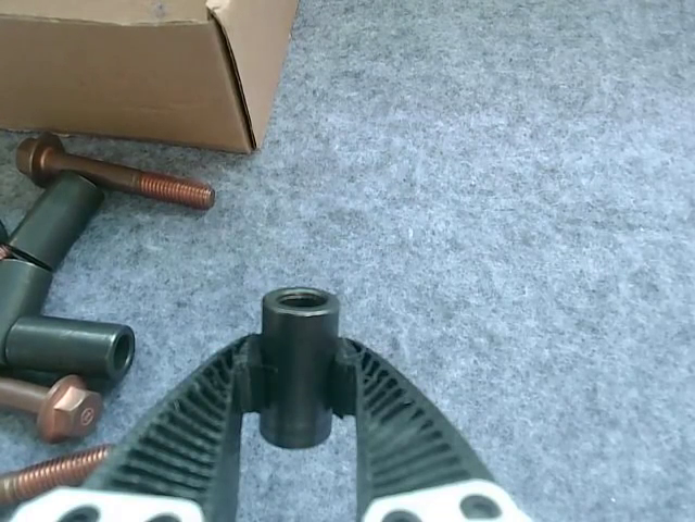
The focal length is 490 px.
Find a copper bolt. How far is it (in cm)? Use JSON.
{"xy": [66, 408], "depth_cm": 13.8}
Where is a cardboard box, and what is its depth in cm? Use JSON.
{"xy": [175, 71], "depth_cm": 15.5}
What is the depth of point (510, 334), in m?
0.162
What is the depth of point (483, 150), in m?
0.191
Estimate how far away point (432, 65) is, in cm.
20.9
